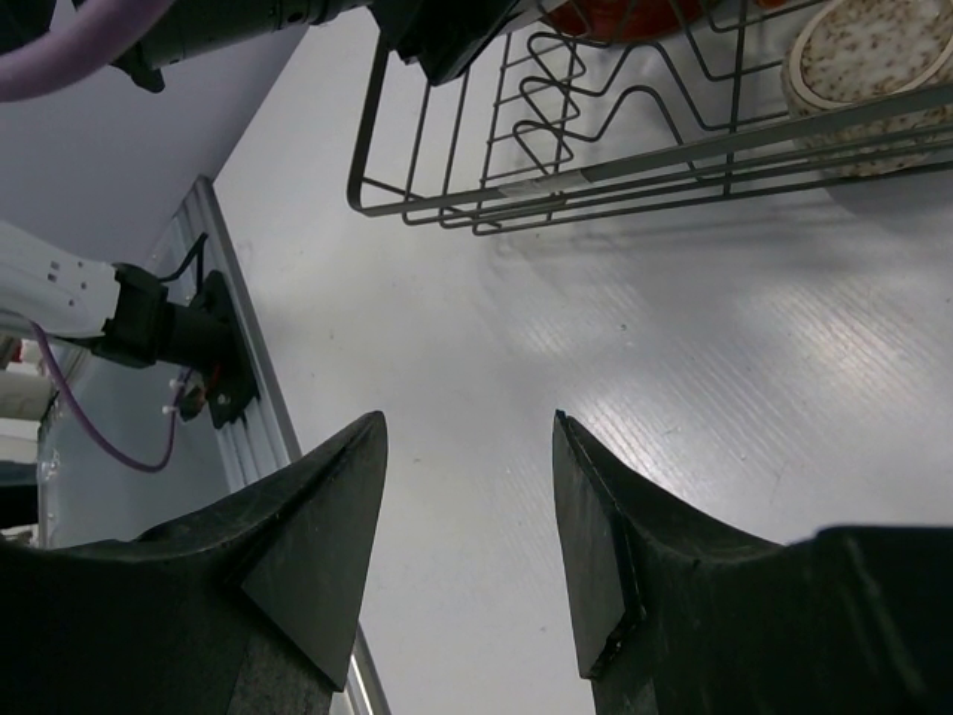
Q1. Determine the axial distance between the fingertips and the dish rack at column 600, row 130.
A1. 276 millimetres.

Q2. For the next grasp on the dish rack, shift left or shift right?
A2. Right.

